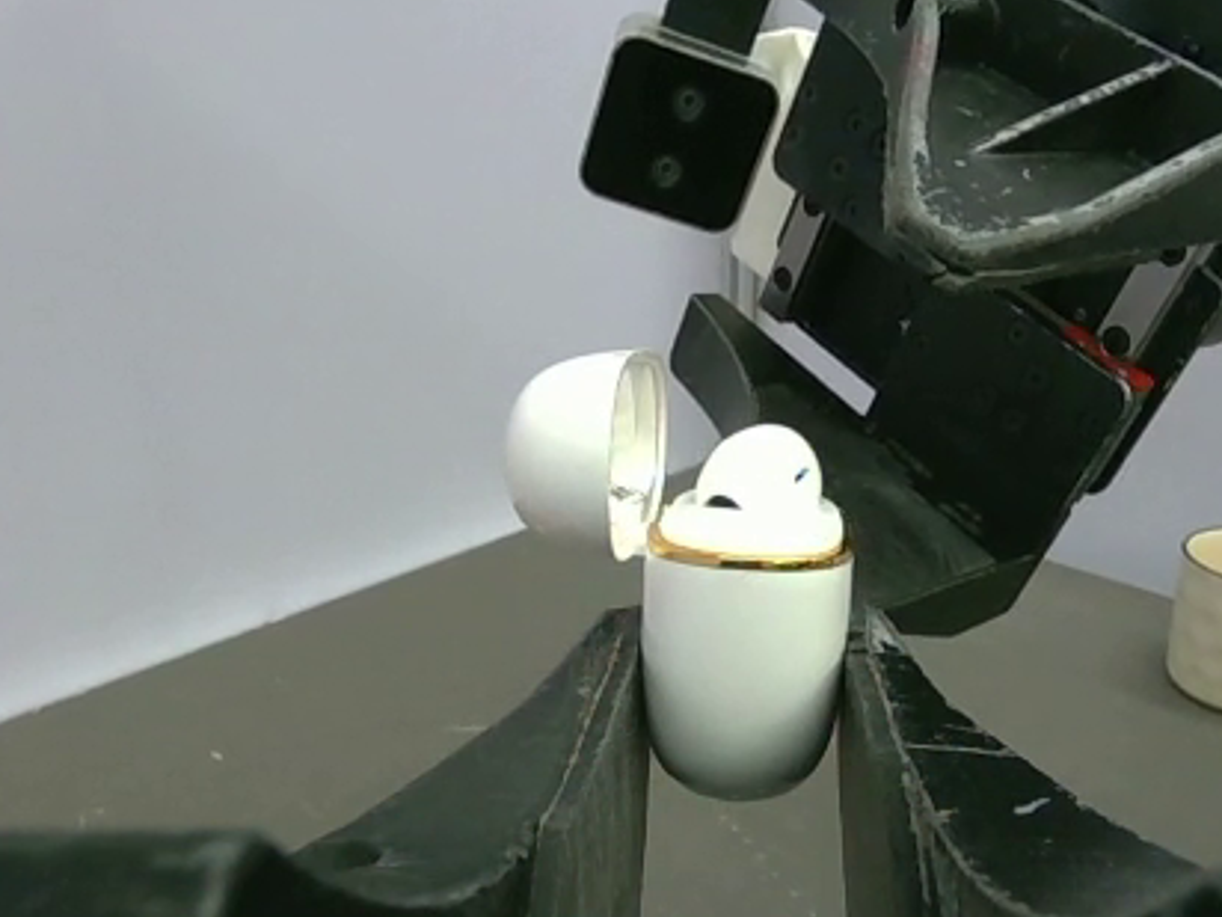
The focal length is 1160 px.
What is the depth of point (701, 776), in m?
0.120
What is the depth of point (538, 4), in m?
0.842
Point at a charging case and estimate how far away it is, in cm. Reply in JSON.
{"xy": [742, 589], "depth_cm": 11.5}
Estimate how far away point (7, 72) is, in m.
0.598
